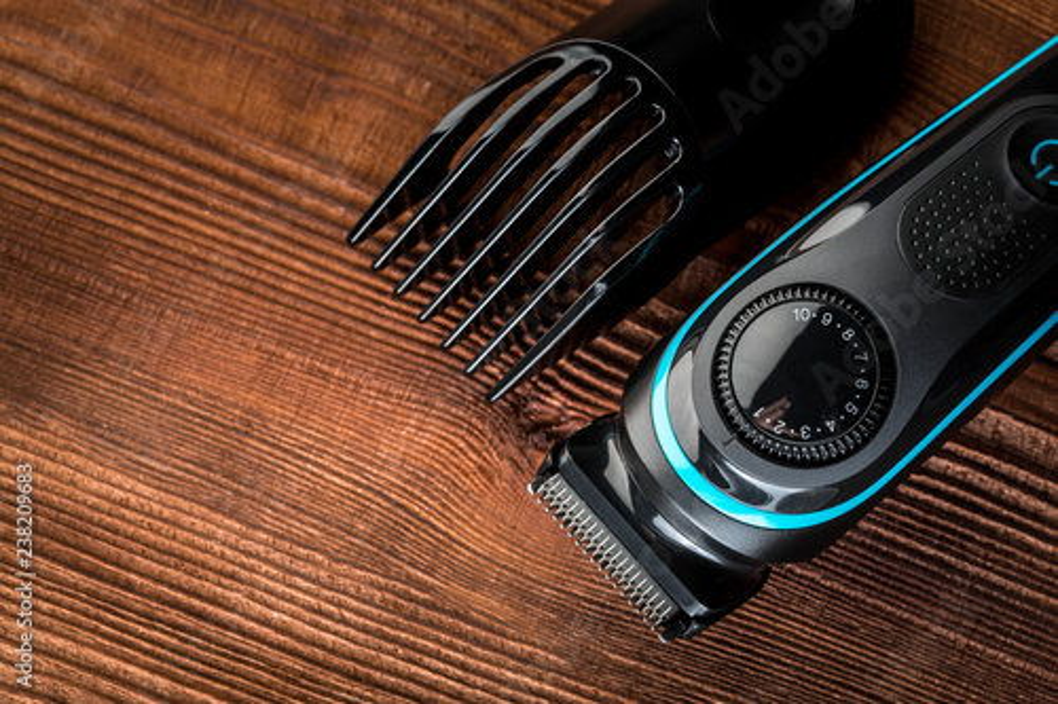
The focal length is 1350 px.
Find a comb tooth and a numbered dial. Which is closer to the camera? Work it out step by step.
Comb tooth: pixel (585, 248), depth ≈ 22.1 cm
Numbered dial: pixel (805, 375), depth ≈ 19.8 cm
Compare the depths: 19.8 < 22.1
Closer: numbered dial
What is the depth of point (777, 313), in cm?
20.1
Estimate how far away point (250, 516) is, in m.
0.250
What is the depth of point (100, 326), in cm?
25.2
